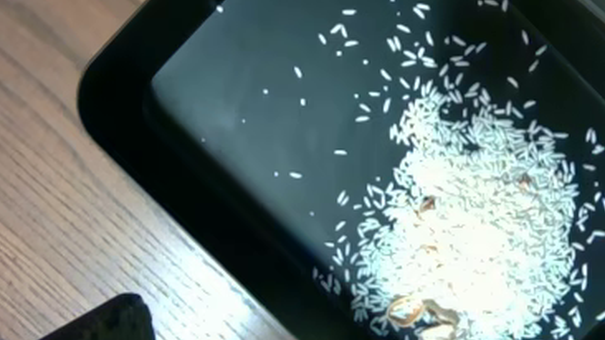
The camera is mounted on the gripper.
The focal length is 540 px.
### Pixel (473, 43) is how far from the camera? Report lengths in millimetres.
248 millimetres.

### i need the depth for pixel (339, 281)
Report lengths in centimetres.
28.1 centimetres.

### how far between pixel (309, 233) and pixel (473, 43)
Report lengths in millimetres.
126 millimetres.

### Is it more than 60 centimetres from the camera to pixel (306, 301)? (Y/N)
N.

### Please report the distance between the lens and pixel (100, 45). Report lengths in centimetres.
28.7 centimetres.

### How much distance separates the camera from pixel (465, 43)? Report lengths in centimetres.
24.9 centimetres.

